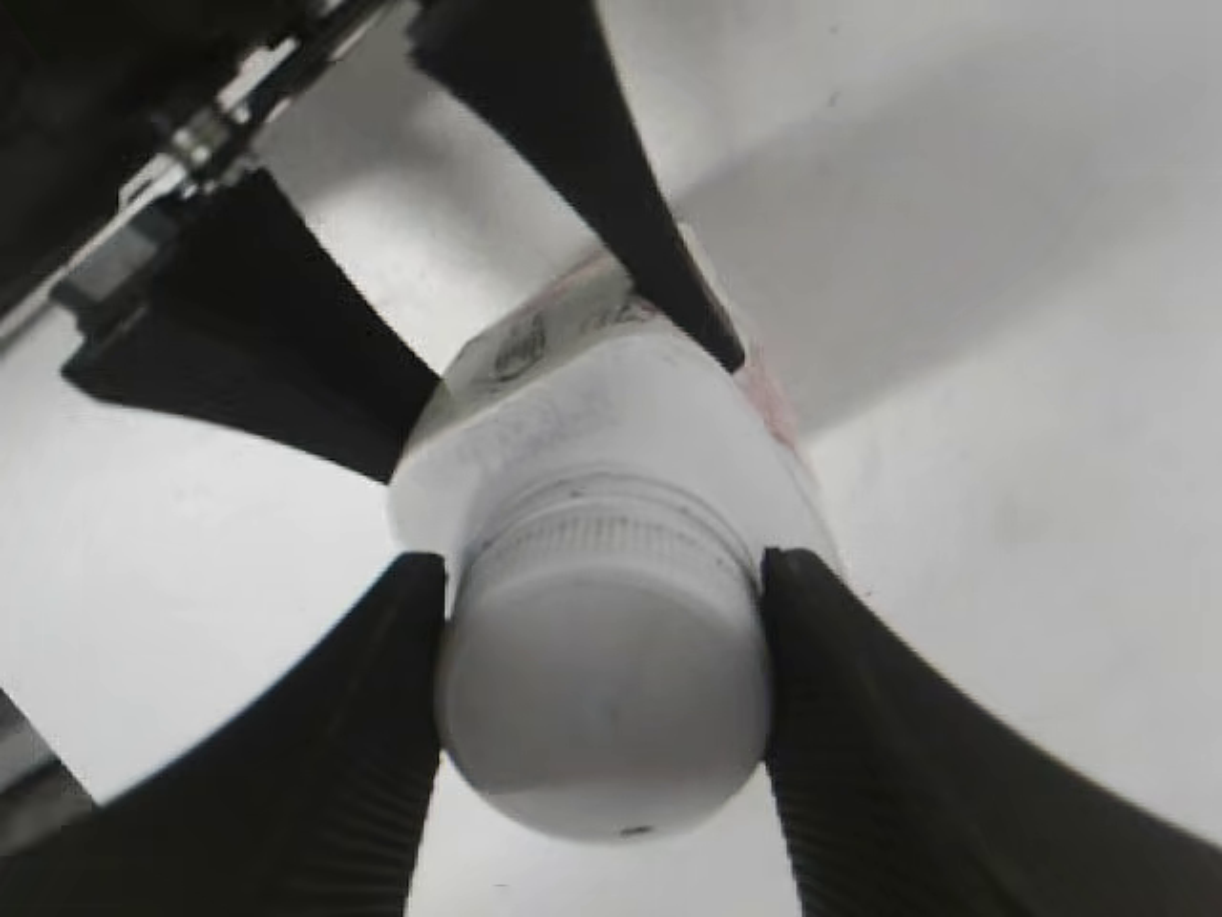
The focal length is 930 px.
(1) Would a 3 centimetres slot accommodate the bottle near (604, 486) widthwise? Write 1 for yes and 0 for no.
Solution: 0
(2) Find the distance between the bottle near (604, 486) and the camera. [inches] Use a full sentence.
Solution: Measured from the camera, the bottle near (604, 486) is 4 inches away.
